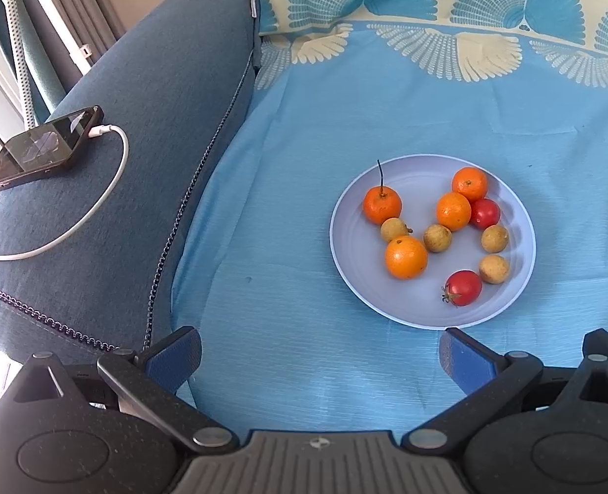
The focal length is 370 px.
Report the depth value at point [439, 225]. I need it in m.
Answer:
0.33
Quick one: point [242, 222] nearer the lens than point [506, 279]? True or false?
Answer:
false
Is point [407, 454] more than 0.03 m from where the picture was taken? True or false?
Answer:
true
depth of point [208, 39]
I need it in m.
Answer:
0.42
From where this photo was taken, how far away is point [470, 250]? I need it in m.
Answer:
0.31
